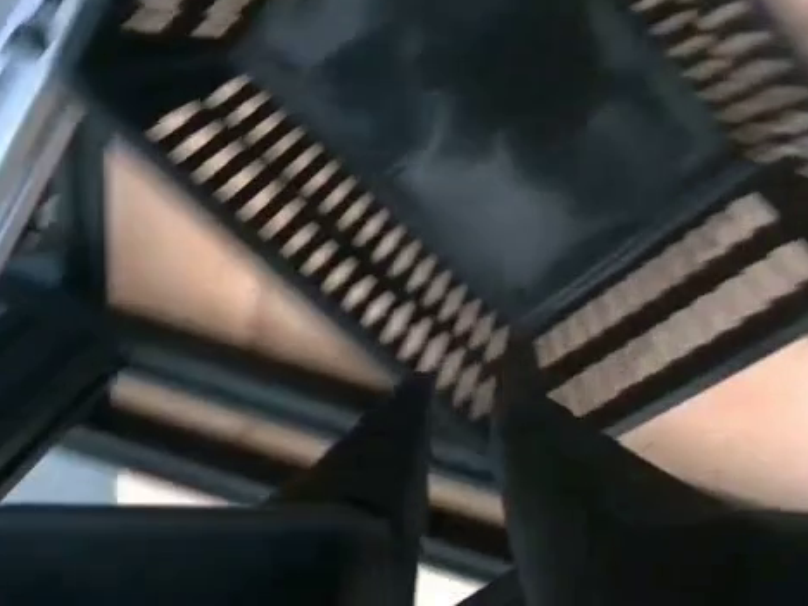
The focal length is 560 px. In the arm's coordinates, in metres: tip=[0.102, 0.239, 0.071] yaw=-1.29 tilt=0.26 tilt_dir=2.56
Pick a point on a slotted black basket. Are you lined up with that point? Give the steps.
Slotted black basket: at (549, 163)
Going straight down, the gripper lands at: (501, 227)
Error right in the picture: about 0.013 m
Error up in the picture: about 0.022 m
Picture right, in the arm's axes = (cos(yaw), sin(yaw)) = (cos(-1.29), sin(-1.29)) = (0.277, -0.961)
Picture up, in the arm's axes = (-sin(yaw), cos(yaw)) = (0.961, 0.277)
Move = error right * picture right + error up * picture up = 0.013 * (0.277, -0.961) + 0.022 * (0.961, 0.277) = (0.025, -0.006) m
Target = tip + move = (0.102, 0.239) + (0.025, -0.006) = (0.127, 0.233) m
Length of the move = sqrt(0.025^2 + (-0.006)^2) = 0.026 m
Lined up (within 0.02 m)? 0.026 >= 0.02, so no
